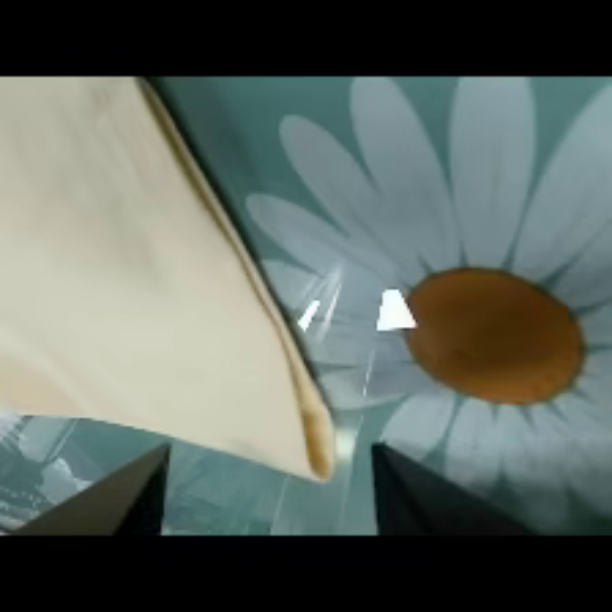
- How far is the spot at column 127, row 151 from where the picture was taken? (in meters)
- 0.15 m
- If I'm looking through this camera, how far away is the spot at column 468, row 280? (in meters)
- 0.13 m
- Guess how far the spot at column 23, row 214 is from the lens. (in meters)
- 0.18 m
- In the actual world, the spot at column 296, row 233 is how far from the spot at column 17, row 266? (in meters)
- 0.11 m
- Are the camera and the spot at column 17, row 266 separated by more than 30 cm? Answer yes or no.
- no
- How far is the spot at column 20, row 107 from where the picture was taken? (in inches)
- 6 in
